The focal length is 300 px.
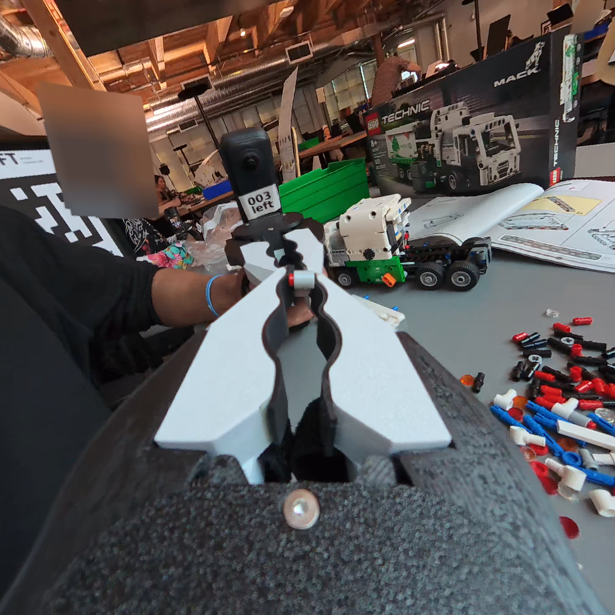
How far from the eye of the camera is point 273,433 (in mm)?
73

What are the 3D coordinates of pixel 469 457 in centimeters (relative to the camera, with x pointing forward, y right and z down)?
(6.1, 3.3, 3.1)

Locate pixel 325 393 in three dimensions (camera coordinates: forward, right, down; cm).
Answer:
(7.5, 0.4, 2.2)

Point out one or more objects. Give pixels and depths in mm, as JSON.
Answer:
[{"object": "grey table", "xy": [450, 326], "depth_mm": 271}, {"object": "beam", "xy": [304, 279], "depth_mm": 124}, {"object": "green bin", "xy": [319, 188], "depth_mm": 684}, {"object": "open instruction booklet", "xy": [564, 219], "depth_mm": 332}]

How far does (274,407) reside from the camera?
72 mm

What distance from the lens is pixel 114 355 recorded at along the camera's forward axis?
71.2cm

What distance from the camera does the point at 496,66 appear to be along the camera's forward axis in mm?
398

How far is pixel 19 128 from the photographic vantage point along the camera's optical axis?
13.258 ft

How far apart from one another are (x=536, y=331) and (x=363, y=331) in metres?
0.21

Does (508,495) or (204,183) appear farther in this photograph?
(204,183)

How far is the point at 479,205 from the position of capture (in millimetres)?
428

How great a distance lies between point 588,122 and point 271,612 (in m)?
2.58

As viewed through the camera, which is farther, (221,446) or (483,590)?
(221,446)

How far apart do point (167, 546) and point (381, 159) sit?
2.411ft

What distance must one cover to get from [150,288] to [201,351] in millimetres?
416

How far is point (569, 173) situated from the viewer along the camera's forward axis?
44.1 cm

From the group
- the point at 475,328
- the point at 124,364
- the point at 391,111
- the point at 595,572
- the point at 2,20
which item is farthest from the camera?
the point at 2,20

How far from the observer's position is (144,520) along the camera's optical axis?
4.8 cm
